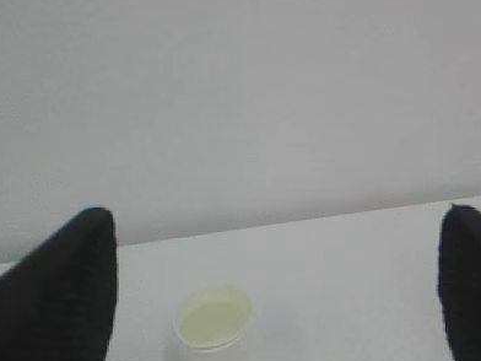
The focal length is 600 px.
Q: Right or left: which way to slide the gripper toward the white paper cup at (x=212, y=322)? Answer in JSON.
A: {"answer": "left"}
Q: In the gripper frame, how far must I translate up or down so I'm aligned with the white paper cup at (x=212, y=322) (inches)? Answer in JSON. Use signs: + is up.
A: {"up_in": -11.0}
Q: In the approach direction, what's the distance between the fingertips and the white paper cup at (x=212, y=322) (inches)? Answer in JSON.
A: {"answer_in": 11.5}
